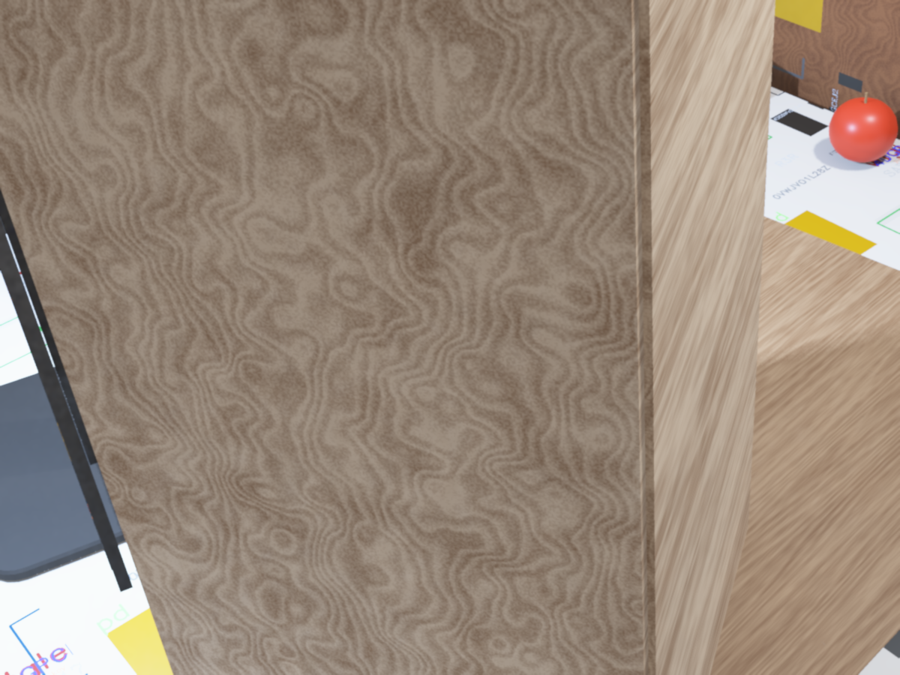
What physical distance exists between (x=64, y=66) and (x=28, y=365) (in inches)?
27.00

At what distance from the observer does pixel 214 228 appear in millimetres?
539

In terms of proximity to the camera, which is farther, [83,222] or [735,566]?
[735,566]

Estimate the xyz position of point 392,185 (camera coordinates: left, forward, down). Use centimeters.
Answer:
(2.1, 49.5, -5.5)

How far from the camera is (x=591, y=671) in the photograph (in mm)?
632

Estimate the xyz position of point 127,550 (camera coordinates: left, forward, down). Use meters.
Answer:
(0.229, 0.972, 0.151)

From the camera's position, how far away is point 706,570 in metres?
0.754

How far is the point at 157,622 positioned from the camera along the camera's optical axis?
2.412ft

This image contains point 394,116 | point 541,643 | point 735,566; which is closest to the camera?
point 394,116

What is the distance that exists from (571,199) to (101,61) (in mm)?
182

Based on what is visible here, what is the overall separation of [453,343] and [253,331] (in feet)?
0.295

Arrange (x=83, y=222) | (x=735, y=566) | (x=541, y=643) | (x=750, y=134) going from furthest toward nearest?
(x=735, y=566)
(x=750, y=134)
(x=541, y=643)
(x=83, y=222)

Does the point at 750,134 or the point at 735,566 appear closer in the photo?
the point at 750,134

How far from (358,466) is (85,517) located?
455 millimetres

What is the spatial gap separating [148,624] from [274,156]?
0.504 meters

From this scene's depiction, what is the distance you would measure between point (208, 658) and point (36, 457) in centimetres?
36.6

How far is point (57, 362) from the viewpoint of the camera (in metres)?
0.972

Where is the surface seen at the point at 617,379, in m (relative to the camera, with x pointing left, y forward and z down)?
(-0.063, 0.516, 0.016)

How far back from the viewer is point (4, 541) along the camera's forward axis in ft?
3.208

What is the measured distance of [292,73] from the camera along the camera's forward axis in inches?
18.87

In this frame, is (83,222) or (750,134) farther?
(750,134)

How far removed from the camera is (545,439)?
0.548m

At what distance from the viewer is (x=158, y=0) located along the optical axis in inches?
18.88
